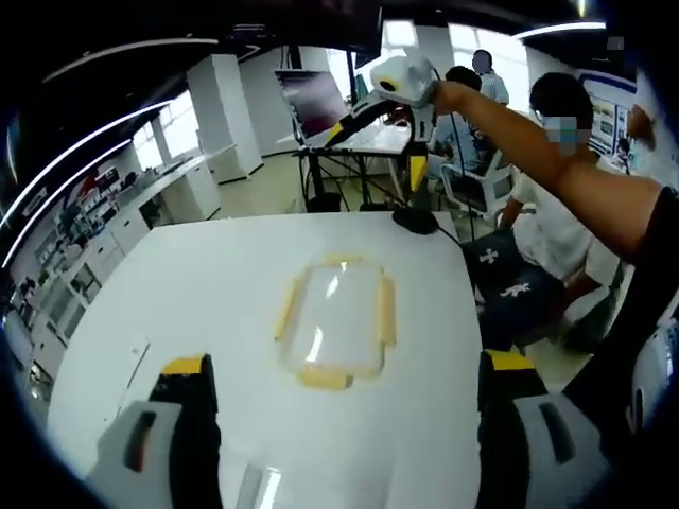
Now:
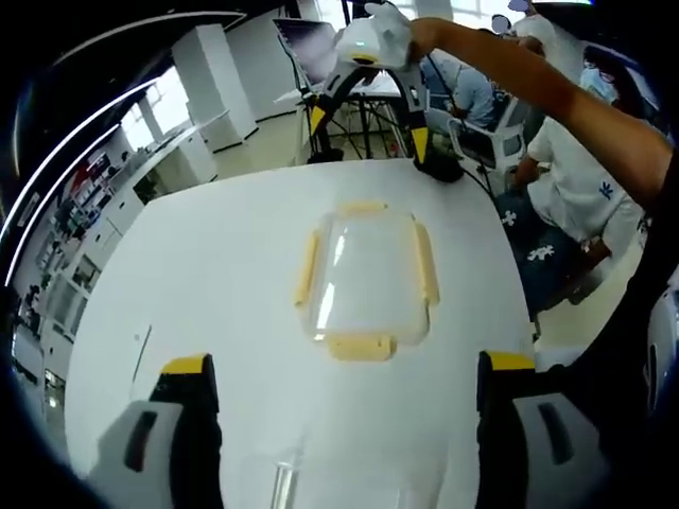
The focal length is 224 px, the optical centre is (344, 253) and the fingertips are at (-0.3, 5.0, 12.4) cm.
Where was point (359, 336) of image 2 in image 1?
[324, 369]
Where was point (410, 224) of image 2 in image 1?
[378, 276]
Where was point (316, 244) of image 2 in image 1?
[295, 289]
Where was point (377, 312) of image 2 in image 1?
[341, 350]
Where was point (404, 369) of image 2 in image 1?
[359, 399]
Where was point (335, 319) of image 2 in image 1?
[306, 354]
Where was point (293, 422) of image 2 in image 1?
[262, 434]
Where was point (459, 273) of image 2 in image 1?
[418, 320]
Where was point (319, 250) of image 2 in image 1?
[298, 294]
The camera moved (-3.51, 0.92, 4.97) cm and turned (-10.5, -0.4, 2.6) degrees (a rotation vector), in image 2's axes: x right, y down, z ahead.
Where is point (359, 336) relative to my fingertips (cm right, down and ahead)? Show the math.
Same point in image 1: (324, 369)
Lens distortion: too large to triangulate
Estimated depth: about 22.6 cm
Right of the camera: about 1.6 cm
Down from the camera: about 8.8 cm
From the fingertips = (right, down, depth) - fingertips = (1.6, 8.8, 22.6) - (-0.3, 5.0, 12.4) = (1.9, 3.8, 10.2) cm
If I closed now, would that point be between the fingertips? no
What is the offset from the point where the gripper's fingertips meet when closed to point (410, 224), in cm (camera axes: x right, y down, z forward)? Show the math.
Same point in image 1: (378, 276)
Lens distortion: small
With the camera's turn undone = (378, 276) rotated by (10.5, 0.4, -2.6) degrees = (380, 233)
Shift in x = 380 - 410 = -30 px
Pixels from centre = 380 - 344 = 36 px
Depth = (focal length * move right - pixels from centre * move ahead) / shift = (224 * (-3.51) - 36 * 4.97) / (-30) = (-786.24 - 178.92) / (-30) = -965.16 / (-30) = 32.2 cm
Right of the camera: about 9.7 cm
Down from the camera: about -4.4 cm
From the fingertips = (right, down, depth) - fingertips = (9.7, -4.4, 32.2) - (-0.3, 5.0, 12.4) = (10.0, -9.4, 19.8) cm
If I closed now, would that point be between the fingertips? no
